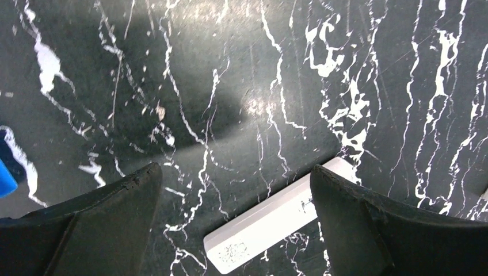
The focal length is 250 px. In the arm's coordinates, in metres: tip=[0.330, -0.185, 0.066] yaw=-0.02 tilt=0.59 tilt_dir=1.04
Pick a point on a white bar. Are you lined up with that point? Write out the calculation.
White bar: at (270, 221)
Going straight down, the gripper lands at: (216, 140)
Gap right in the image ≈ 0.039 m
Gap up in the image ≈ -0.072 m
Image right, in the arm's axes = (cos(yaw), sin(yaw)) = (cos(-0.02), sin(-0.02)) = (1.000, -0.020)
Image up, in the arm's axes = (-sin(yaw), cos(yaw)) = (0.020, 1.000)
Move = gap right · image right + gap up · image up = 0.039 · (1.000, -0.020) + (-0.072) · (0.020, 1.000) = (0.038, -0.073) m
Target = tip + move = (0.330, -0.185) + (0.038, -0.073) = (0.368, -0.258) m
Distance to move = √(0.038² + (-0.073)²) = 0.082 m
Lined up (within 0.02 m)? 0.082 ≥ 0.02, so no
